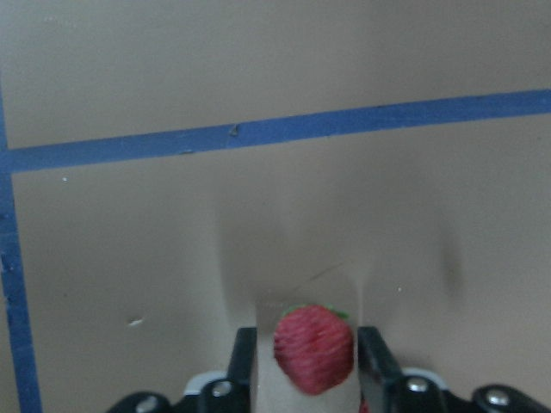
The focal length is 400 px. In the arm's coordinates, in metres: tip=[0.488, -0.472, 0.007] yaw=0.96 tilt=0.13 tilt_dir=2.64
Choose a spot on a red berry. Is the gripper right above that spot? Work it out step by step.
Red berry: at (312, 339)
Spot straight below the gripper: (307, 351)
Offset right in the picture ≈ 0.001 m
Offset up in the picture ≈ 0.009 m
Picture right, in the arm's axes = (cos(yaw), sin(yaw)) = (cos(0.96), sin(0.96)) = (0.574, 0.819)
Picture up, in the arm's axes = (-sin(yaw), cos(yaw)) = (-0.819, 0.574)
Move = offset right * picture right + offset up * picture up = 0.001 * (0.574, 0.819) + 0.009 * (-0.819, 0.574) = (-0.007, 0.006) m
Target = tip + move = (0.488, -0.472) + (-0.007, 0.006) = (0.481, -0.466) m
Length of the move = sqrt((-0.007)^2 + 0.006^2) = 0.009 m
Lined up (within 0.02 m)? 0.009 < 0.02, so yes
